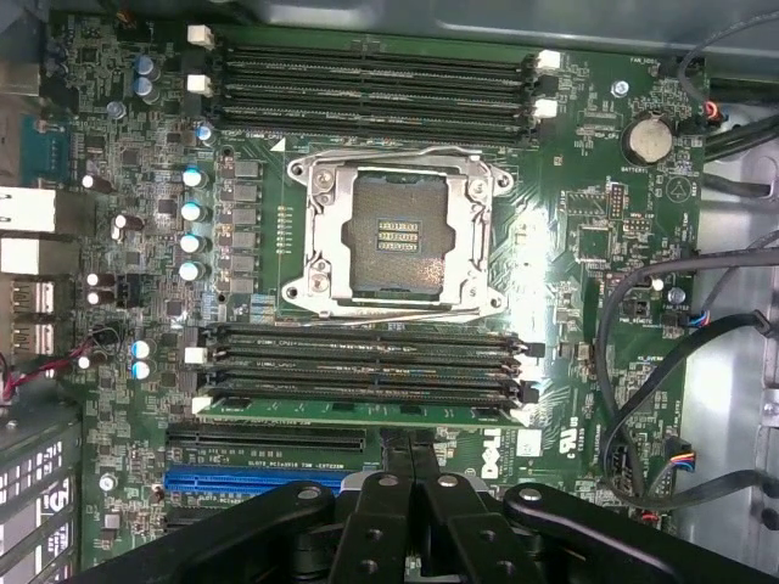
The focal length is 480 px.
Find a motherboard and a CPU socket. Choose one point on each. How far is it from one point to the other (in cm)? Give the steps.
Motherboard: at (360, 236), depth: about 21.6 cm
CPU socket: at (396, 219), depth: about 21.7 cm
Difference in the image plane: about 1.8 cm
Depth difference = 21.7 - 21.6 = 0.1 cm
Straight-line distance = sqrt(difference in the image plane^2 + depth difference^2) = sqrt(1.8^2 + 0.1^2) = 1.8 cm
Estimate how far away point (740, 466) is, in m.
0.24
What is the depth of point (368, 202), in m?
0.22
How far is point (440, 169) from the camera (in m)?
0.22
